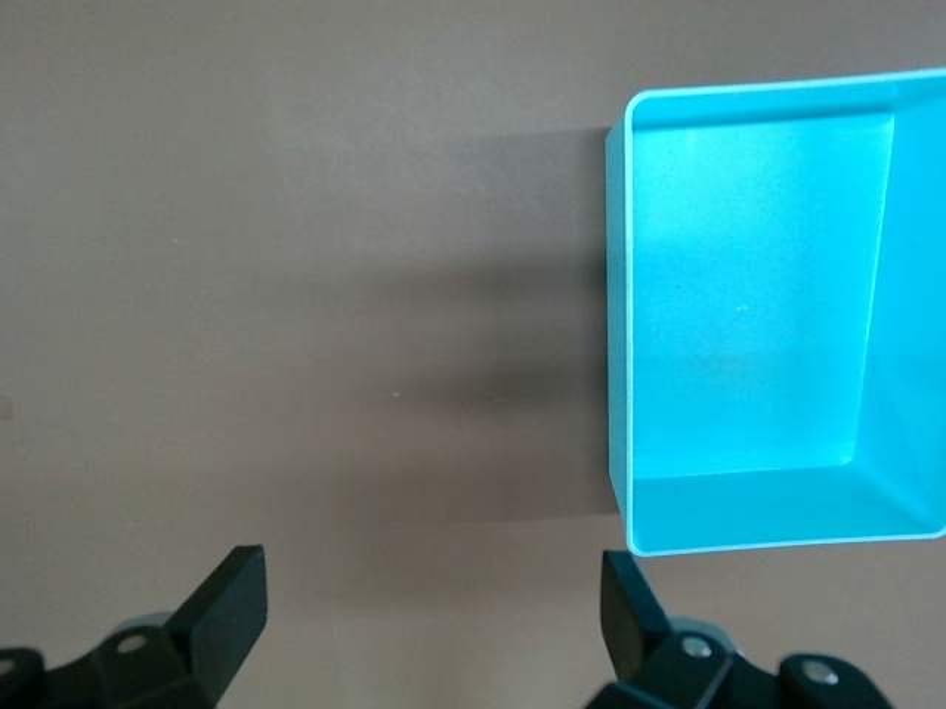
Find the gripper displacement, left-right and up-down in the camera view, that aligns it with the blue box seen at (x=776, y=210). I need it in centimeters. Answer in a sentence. The planar move that aligns the end effector with the blue box is 25.3 centimeters to the right and 14.2 centimeters up.
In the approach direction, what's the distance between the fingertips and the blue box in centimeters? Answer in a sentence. The forward distance from the fingertips along the approach axis to the blue box is 30.6 centimeters.
